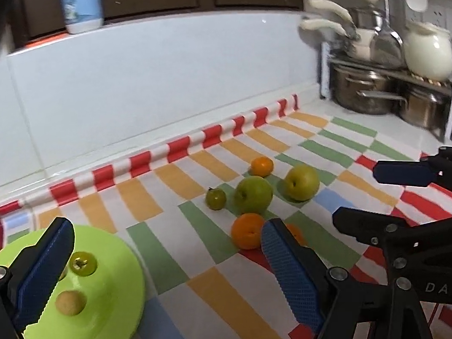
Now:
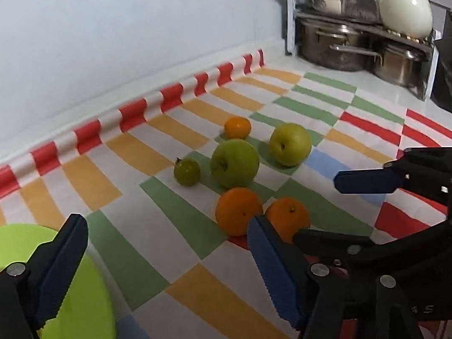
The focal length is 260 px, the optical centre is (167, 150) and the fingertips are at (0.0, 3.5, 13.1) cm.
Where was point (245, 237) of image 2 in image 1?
[258, 247]
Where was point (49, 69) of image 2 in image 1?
[113, 106]
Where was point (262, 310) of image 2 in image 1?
[254, 304]
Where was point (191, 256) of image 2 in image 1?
[209, 261]
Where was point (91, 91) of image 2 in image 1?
[146, 126]
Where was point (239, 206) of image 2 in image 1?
[249, 227]
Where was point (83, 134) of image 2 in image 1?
[136, 161]
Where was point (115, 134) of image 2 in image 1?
[162, 163]
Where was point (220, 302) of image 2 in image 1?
[224, 295]
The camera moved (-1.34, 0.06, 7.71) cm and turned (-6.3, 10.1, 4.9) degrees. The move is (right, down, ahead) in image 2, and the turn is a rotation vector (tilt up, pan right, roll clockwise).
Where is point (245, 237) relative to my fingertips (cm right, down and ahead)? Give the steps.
Same point in image 1: (258, 247)
Lens distortion: too large to triangulate
Depth by eye ≈ 21.1 cm
Right of the camera ≈ 6.8 cm
Down from the camera ≈ 7.6 cm
Offset = (right, down, depth) − fingertips = (6.8, 7.6, 21.1) − (0.0, 3.5, 13.1) = (6.8, 4.1, 8.0) cm
Is that point where the fingertips would close? no
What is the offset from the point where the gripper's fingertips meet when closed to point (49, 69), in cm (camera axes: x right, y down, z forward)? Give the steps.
Same point in image 1: (113, 106)
Lens distortion: too large to triangulate
Depth by eye ≈ 29.5 cm
Right of the camera ≈ -15.0 cm
Down from the camera ≈ -10.3 cm
Offset = (right, down, depth) − fingertips = (-15.0, -10.3, 29.5) − (0.0, 3.5, 13.1) = (-15.0, -13.8, 16.4) cm
Is that point where the fingertips would close? no
